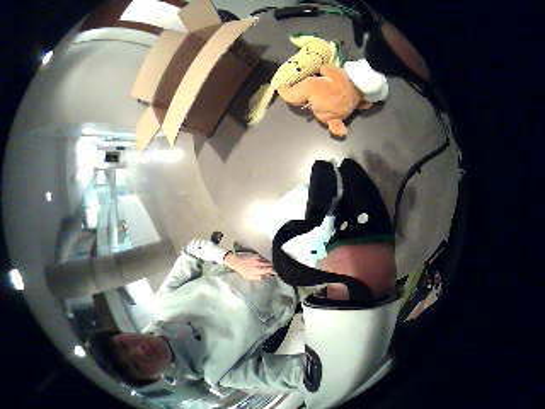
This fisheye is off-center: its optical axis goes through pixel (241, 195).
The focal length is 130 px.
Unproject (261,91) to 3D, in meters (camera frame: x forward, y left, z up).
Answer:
(0.276, -0.050, 0.266)

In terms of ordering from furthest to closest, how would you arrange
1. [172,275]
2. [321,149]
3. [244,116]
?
[172,275], [244,116], [321,149]

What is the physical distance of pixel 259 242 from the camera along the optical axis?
332 mm

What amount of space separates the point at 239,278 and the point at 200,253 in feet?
0.633

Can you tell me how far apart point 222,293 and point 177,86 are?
735 mm

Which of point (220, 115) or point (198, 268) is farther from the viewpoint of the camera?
point (198, 268)

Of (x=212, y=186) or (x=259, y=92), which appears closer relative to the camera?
(x=259, y=92)

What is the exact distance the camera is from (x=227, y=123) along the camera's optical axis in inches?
13.65

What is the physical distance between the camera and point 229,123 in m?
0.344

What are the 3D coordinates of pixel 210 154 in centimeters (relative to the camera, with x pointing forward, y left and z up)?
(39.8, 9.8, 13.1)

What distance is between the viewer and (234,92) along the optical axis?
0.312 meters

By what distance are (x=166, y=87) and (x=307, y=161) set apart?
482mm

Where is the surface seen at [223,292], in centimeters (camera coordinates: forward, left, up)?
(39.8, 6.3, -34.2)

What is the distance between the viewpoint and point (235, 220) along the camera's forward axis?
369mm

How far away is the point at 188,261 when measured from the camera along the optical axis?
0.507m

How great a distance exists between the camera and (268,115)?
0.279 metres

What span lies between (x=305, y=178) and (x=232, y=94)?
0.302 metres

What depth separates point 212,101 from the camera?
0.970ft

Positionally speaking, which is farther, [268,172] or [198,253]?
[198,253]

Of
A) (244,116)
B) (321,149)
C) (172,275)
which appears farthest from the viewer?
(172,275)

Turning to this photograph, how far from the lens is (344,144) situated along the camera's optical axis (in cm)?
19.8

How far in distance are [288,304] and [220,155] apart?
22.52 inches

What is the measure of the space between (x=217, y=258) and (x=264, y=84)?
58.8 centimetres
